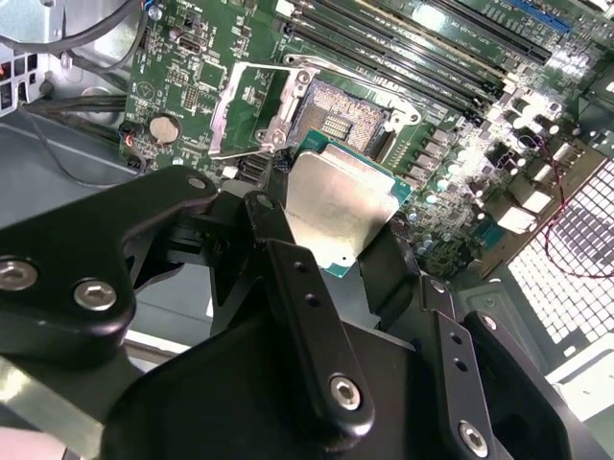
| front-most of the spot at (363, 186), the spot at (356, 145) | the spot at (363, 186) |
| the cpu cover at (242, 108) distance from lens | 267 mm |
| the spot at (504, 229) behind the spot at (307, 379) (depth) | 241 mm |
| the spot at (375, 298) z-depth | 134 mm |
| the spot at (344, 69)/the spot at (274, 318) farther from lens | the spot at (344, 69) |
